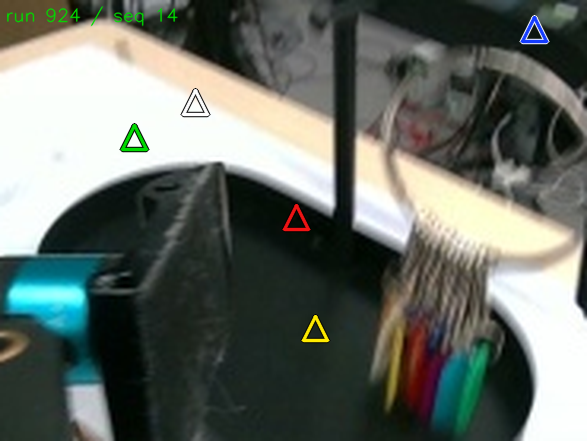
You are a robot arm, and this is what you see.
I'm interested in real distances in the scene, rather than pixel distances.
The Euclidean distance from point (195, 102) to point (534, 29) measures 15.5 in.
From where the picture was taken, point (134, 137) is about 21.9 in away.
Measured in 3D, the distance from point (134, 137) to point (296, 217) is 7.2 in.
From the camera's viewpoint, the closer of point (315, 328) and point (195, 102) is point (315, 328).
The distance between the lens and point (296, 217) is 17.3 in.
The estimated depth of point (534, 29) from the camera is 9.6 in.
